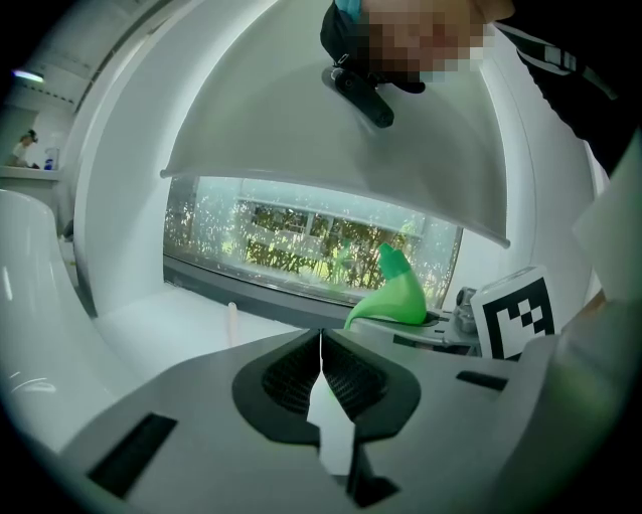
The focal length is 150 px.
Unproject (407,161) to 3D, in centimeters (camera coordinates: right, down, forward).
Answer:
(15.0, -16.8, 21.8)

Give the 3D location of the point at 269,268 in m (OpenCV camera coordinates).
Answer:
(-0.228, 0.049, 0.646)

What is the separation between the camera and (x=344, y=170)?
22.6 centimetres

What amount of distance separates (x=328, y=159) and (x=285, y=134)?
95 millimetres

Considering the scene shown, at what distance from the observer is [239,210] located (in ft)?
2.05

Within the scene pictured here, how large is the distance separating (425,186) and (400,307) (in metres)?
0.22

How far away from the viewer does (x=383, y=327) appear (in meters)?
0.12

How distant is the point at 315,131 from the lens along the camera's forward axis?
0.720ft

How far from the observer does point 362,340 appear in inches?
3.36

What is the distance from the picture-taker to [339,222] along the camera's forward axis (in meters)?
0.60

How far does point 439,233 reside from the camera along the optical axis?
46.0cm

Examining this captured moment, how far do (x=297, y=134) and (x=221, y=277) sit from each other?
499 mm

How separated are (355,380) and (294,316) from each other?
1.240 feet

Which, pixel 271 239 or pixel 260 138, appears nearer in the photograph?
pixel 260 138

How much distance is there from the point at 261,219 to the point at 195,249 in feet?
1.29

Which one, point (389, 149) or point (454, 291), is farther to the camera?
point (454, 291)

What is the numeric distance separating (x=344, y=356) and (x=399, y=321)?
0.09m

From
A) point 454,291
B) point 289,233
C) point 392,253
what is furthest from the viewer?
point 289,233

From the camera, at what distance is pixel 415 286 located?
148mm

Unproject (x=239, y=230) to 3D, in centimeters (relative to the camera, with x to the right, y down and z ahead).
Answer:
(-36.7, -11.8, 63.6)

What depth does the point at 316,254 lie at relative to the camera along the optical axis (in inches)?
24.86

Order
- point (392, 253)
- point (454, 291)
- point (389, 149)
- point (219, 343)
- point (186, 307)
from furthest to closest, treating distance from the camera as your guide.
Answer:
1. point (454, 291)
2. point (186, 307)
3. point (219, 343)
4. point (389, 149)
5. point (392, 253)

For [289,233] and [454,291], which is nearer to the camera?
[454,291]
